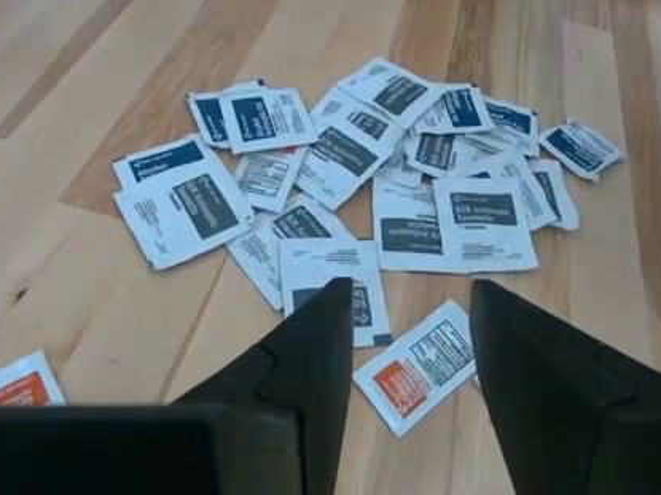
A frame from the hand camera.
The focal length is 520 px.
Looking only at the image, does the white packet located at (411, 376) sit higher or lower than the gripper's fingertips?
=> Lower.
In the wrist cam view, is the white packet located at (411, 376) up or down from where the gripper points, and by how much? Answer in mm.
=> Down 98 mm.
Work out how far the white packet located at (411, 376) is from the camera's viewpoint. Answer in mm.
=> 235 mm.
